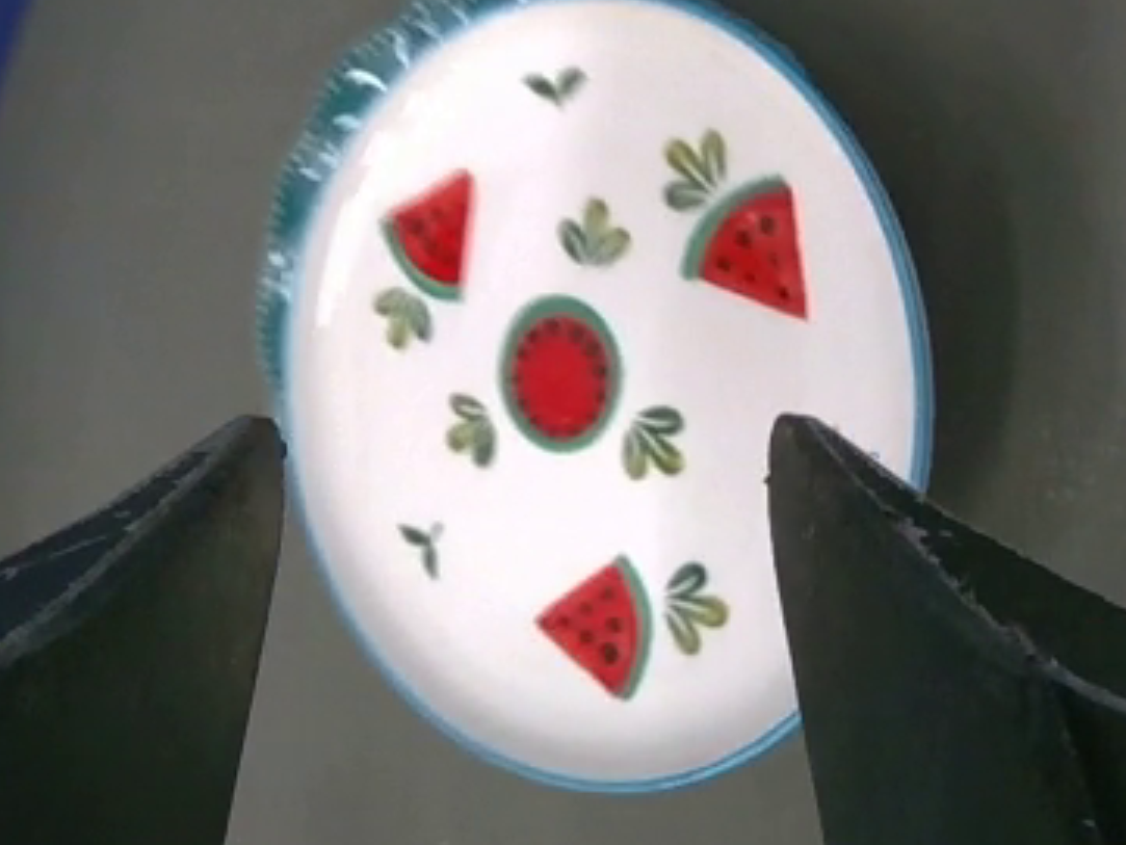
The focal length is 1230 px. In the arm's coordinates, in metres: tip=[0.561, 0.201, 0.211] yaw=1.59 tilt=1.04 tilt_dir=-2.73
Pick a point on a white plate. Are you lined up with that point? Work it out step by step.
White plate: pixel (587, 238)
Spot straight below the gripper: (881, 397)
Error right in the image ≈ -0.083 m
Error up in the image ≈ 0.040 m
Image right, in the arm's axes = (cos(yaw), sin(yaw)) = (cos(1.59), sin(1.59)) = (-0.019, 1.000)
Image up, in the arm's axes = (-sin(yaw), cos(yaw)) = (-1.000, -0.019)
Move = error right × image right + error up × image up = -0.083 × (-0.019, 1.000) + 0.040 × (-1.000, -0.019) = (-0.038, -0.084) m
New position = tip + move = (0.561, 0.201) + (-0.038, -0.084) = (0.523, 0.117) m
Length of the move = √((-0.038)² + (-0.084)²) = 0.092 m
Lined up (within 0.02 m)? 0.092 ≥ 0.02, so no
